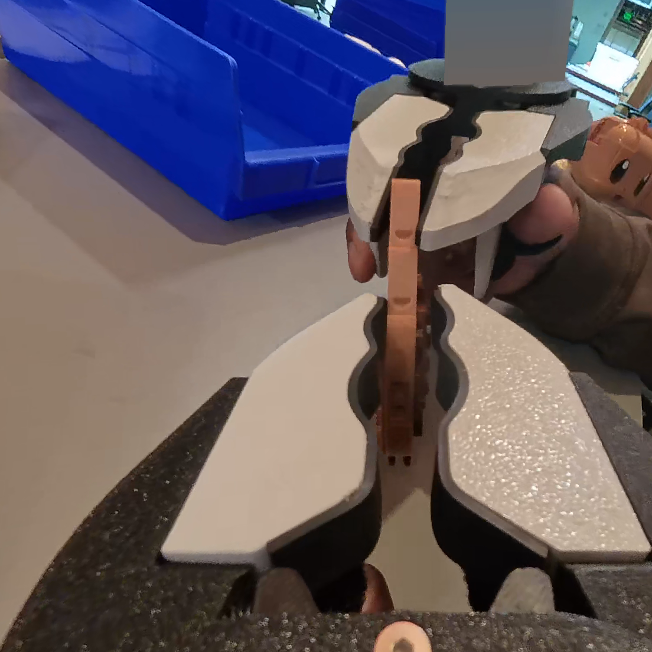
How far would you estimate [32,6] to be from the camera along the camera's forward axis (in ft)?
1.244

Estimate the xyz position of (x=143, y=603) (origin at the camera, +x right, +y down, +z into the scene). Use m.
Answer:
(-0.021, 0.034, 0.063)

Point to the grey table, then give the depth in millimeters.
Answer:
(55, 346), 224 millimeters

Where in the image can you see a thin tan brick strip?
(402,297)

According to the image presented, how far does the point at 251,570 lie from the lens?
2.55 inches

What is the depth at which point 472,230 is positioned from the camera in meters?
0.133

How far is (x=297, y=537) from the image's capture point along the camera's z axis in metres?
0.067

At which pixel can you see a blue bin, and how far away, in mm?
(135, 70), 328 mm

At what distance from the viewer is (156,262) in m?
0.286

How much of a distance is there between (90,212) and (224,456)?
10.59 inches

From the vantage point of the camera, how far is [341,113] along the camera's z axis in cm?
46.3

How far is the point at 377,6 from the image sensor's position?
93.5 cm

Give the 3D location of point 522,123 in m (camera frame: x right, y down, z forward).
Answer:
(0.073, -0.074, 0.163)

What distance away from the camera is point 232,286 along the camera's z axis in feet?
0.936
